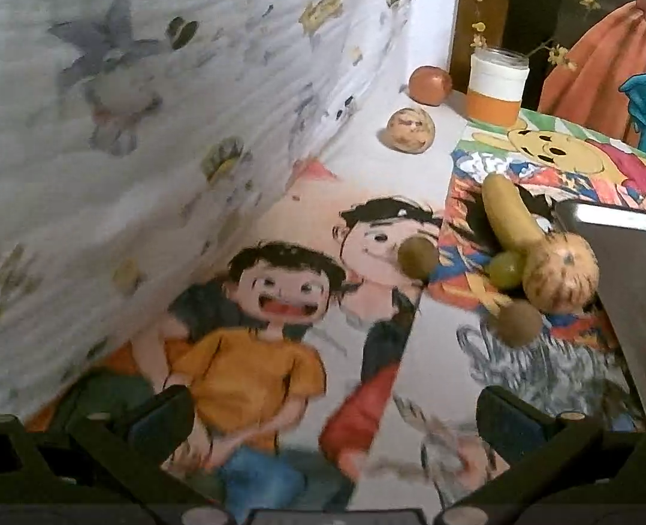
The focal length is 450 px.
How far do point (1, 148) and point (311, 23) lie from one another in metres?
0.22

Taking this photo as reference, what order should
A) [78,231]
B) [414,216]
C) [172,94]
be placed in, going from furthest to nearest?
[414,216] > [172,94] > [78,231]

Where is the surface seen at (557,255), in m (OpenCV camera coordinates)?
(0.146, -0.006, 0.251)

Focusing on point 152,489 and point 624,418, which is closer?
point 152,489

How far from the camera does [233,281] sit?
10.79 inches

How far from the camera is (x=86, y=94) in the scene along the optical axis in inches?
5.27

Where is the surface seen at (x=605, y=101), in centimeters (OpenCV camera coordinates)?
(57.1, -33.5, 72.8)

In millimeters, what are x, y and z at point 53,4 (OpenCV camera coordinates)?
(-87, -84, 105)

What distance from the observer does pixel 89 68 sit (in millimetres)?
130

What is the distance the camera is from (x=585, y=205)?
378 mm

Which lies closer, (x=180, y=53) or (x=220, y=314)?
(x=180, y=53)

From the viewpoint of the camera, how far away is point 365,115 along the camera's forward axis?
20.58 inches

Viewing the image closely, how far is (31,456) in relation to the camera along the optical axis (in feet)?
0.22

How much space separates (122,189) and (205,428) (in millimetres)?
112

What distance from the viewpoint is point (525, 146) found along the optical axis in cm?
53.0

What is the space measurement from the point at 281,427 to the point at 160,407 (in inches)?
3.68

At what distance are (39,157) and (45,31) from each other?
0.140 feet

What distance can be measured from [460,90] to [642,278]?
1.511ft

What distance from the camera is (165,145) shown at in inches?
7.08

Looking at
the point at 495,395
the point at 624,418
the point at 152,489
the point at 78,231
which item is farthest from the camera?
the point at 624,418

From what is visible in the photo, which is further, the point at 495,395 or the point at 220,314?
the point at 220,314

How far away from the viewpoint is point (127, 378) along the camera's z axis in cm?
20.3

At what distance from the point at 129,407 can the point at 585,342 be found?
272mm
